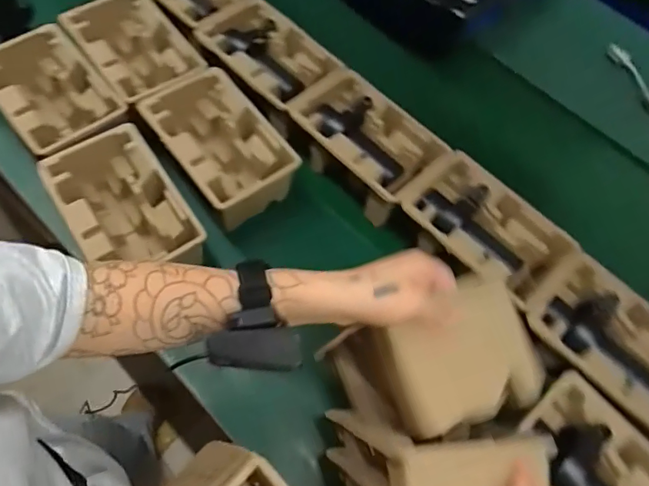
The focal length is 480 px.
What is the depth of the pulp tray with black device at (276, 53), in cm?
85.0
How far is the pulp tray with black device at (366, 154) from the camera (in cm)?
80.2
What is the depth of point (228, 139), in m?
0.719
